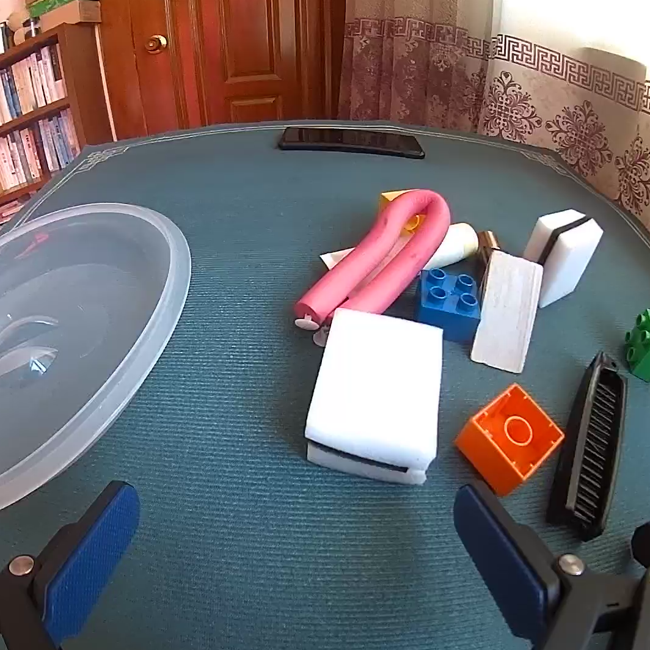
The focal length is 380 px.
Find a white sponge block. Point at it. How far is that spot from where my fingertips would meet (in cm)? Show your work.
Where the fingertips would meet: pixel (295, 473), depth: about 13.1 cm
White sponge block: pixel (371, 423), depth: about 12.1 cm
Forward = object depth - fingertip depth = 12.1 - 13.1 = -1.0 cm
Right of the fingertips: about 2.5 cm
Down from the fingertips: about -1.9 cm
Straight-line distance = sqrt(forward^2 + right^2 + down^2) = sqrt((-1.0)^2 + 2.5^2 + (-1.9)^2) = 3.3 cm
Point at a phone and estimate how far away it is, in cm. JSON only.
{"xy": [314, 138], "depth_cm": 36.4}
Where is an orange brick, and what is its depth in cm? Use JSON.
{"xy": [511, 437], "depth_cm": 13.0}
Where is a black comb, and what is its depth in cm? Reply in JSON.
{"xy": [582, 492], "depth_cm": 11.2}
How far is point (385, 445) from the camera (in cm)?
11.8
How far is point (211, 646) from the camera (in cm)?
9.9
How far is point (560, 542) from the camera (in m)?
0.112
